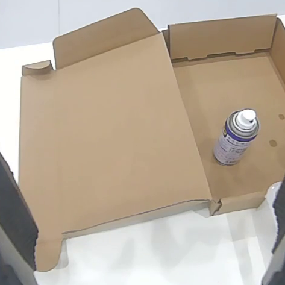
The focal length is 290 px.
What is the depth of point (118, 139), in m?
0.43
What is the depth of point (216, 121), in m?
0.49
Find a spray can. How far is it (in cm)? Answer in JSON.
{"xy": [234, 138], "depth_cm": 38.3}
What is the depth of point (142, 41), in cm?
50.5
